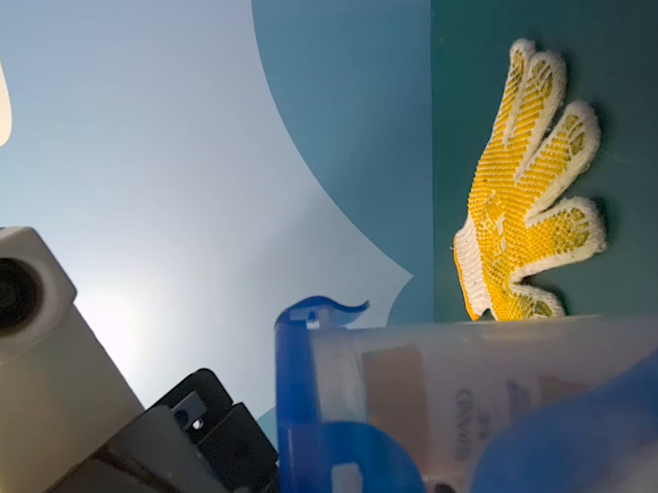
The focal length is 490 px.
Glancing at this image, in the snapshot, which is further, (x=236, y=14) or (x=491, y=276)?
(x=236, y=14)

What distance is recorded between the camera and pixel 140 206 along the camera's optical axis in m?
0.62

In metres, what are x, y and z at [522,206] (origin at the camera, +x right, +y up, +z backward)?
(0.120, 0.023, -0.302)

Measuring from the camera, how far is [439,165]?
521 mm

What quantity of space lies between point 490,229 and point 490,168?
0.139 ft

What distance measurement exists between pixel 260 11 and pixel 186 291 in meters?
0.34

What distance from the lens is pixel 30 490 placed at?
139 millimetres

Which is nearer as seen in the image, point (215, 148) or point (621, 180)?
point (621, 180)

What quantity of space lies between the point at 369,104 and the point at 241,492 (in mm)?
536

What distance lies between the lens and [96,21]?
0.55m

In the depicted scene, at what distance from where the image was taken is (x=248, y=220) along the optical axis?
0.63 metres

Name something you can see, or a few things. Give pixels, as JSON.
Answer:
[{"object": "jar", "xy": [649, 455]}]

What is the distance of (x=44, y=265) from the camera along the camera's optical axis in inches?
5.49

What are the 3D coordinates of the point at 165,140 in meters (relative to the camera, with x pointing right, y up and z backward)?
(-0.198, 0.121, -0.592)

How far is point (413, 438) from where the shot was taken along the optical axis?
10.5cm

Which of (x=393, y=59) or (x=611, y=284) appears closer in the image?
(x=611, y=284)

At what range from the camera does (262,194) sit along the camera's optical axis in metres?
0.62

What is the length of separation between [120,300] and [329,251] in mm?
288
